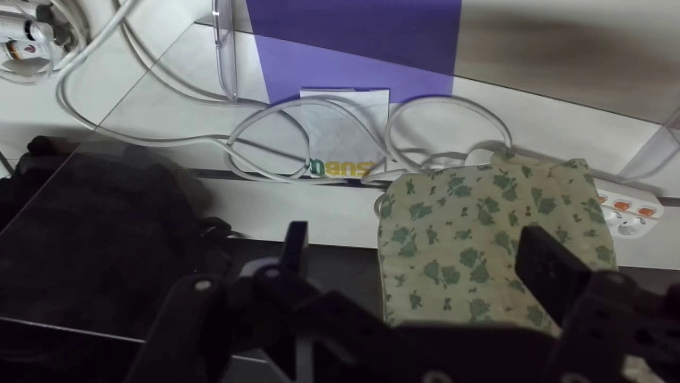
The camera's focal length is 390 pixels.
Can you tell how much farther the camera is from point (5, 118) than from point (137, 30) (centimeters)?

11.1 centimetres

At what distance from the camera does point (281, 71) appear (centimeters)?

53.4 centimetres

Is the camera closer to point (610, 65) than to point (282, 305)? Reply YES or NO.

NO

how far away is point (294, 226) from the camera in this shot
I need it in centimeters.

14.9 centimetres

Tell me if point (359, 240) is nearer to the camera than 100 centimetres. Reply YES or NO.

YES

